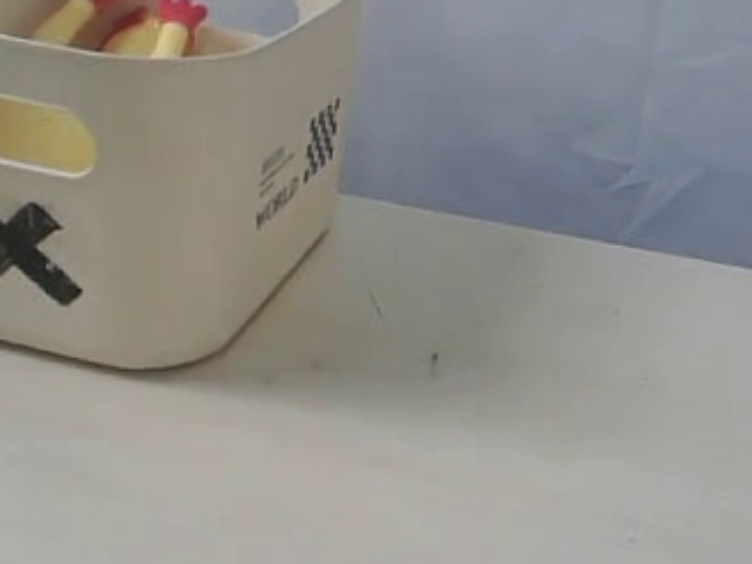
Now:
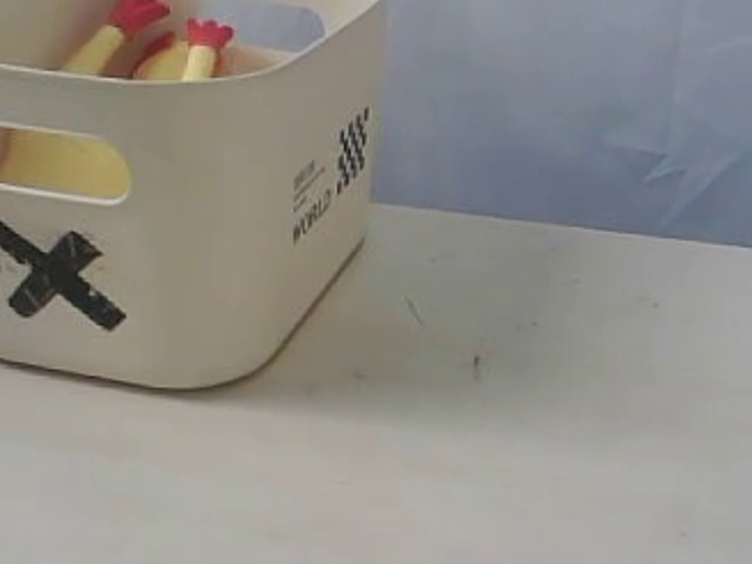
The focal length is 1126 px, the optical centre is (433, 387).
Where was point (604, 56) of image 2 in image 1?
[577, 62]
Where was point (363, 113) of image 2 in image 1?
[334, 103]
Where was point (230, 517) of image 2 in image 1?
[179, 501]
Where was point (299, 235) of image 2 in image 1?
[263, 220]
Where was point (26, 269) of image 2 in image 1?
out of view
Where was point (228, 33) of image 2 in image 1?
[201, 12]
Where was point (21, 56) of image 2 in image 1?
out of view
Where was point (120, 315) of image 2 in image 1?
[76, 290]
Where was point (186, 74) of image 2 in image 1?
[157, 51]
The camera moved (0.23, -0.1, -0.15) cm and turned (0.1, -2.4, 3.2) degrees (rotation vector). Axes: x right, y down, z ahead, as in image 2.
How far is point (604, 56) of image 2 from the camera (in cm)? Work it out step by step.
Match in image 1: (577, 62)
Lens distortion: small
Without the rotation = (577, 62) rotated by (-0.1, 2.4, -3.2) degrees = (607, 53)
Shift in x = 607 - 604 = 3 px, too small to triangulate
Estimated depth ≈ 74.5 cm
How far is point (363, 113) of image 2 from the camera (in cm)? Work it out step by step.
Match in image 1: (334, 103)
Lens distortion: small
Without the rotation = (334, 103) rotated by (-0.1, 2.4, -3.2) degrees = (366, 111)
Shift in x = 366 - 363 = 3 px, too small to triangulate
Estimated depth ≈ 56.7 cm
